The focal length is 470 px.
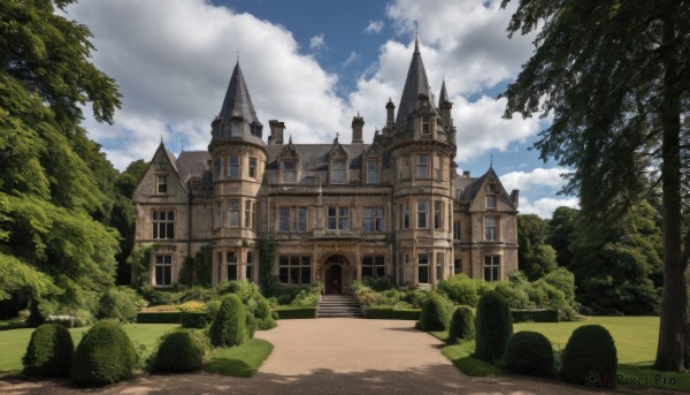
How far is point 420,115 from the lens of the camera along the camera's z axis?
1211 inches

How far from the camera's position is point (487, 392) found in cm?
1023

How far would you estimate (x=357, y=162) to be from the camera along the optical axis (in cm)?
3416

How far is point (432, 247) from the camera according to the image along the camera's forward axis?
30.5 metres

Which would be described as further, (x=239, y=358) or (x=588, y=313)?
(x=588, y=313)

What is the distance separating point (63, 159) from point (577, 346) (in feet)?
42.8

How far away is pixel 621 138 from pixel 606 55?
290 cm

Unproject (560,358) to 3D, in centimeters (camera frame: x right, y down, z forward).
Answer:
(596, 445, 1295)

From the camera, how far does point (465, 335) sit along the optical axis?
17062 millimetres

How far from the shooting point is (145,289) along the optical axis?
30.6 meters

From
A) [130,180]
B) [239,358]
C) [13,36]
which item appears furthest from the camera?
[130,180]

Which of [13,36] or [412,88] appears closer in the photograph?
[13,36]

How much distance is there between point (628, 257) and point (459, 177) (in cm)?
1371

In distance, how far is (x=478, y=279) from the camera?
32.1 m

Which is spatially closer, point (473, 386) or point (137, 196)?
point (473, 386)

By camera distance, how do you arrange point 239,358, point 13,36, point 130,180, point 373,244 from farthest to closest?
1. point 130,180
2. point 373,244
3. point 239,358
4. point 13,36

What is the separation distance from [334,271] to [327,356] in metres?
18.6

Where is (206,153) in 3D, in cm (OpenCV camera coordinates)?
(-1090, -344, 3688)

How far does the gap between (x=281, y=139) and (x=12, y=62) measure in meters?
26.1

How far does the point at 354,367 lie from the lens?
42.0 ft

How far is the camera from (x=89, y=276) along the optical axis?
12.3m

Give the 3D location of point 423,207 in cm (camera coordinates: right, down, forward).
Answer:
(520, 68, 3094)

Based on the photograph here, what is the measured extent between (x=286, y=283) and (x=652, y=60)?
26023 mm
